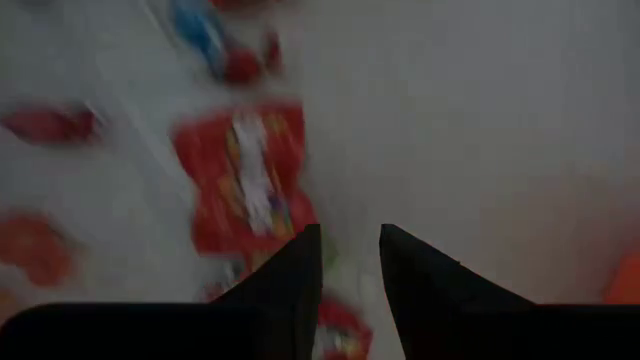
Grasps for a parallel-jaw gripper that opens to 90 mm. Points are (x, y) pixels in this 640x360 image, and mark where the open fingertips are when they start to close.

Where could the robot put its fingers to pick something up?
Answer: [[169, 221], [331, 166]]

